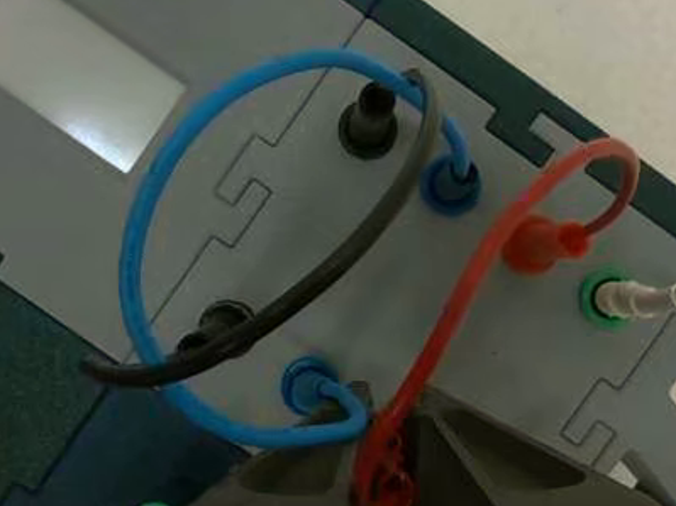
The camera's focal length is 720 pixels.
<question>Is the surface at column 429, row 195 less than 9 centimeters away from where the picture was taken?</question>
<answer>No.</answer>
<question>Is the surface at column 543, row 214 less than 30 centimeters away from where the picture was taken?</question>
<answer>Yes.</answer>
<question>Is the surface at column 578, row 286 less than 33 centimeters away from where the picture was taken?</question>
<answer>Yes.</answer>
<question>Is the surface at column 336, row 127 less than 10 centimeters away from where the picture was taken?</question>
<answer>No.</answer>
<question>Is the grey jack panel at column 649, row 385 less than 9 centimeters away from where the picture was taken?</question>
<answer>No.</answer>
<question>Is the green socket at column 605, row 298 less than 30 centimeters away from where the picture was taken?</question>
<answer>Yes.</answer>
